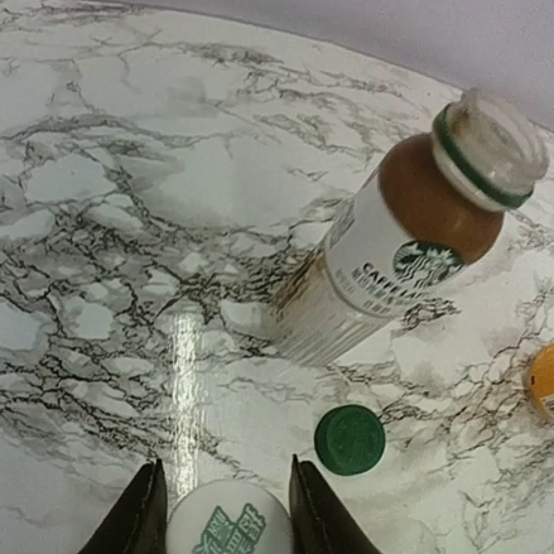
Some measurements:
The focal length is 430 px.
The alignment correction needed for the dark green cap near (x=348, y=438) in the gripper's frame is 0.066 m right and 0.087 m down.
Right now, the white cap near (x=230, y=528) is 0.014 m from the gripper tips.
